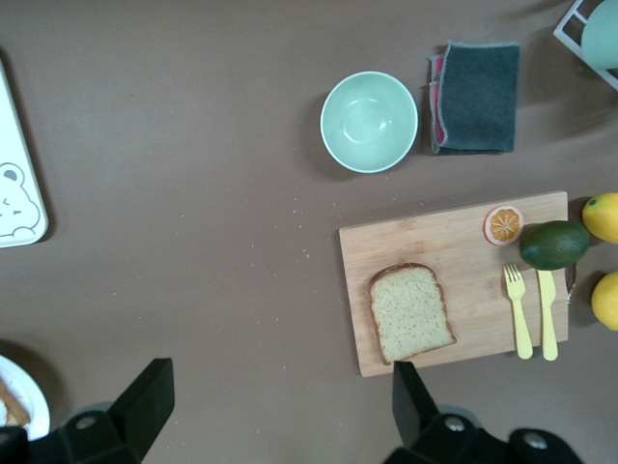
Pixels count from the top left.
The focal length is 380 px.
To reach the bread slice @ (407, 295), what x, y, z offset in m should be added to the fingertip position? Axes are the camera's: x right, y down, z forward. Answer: (0.147, 0.028, 0.367)
